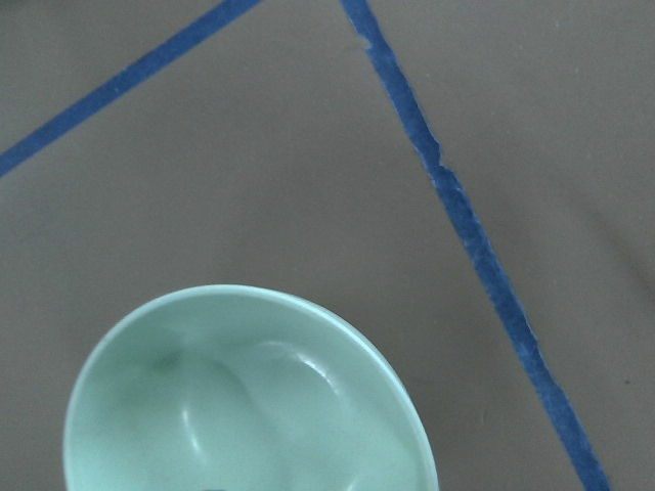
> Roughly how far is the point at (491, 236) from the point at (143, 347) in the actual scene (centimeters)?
14.0 cm
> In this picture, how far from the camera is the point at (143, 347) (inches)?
7.0 in
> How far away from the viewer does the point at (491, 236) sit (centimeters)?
18.8 cm
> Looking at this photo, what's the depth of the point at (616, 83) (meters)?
0.175 m
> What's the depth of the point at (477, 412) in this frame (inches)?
7.6 in
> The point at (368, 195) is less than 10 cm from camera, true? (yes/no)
No
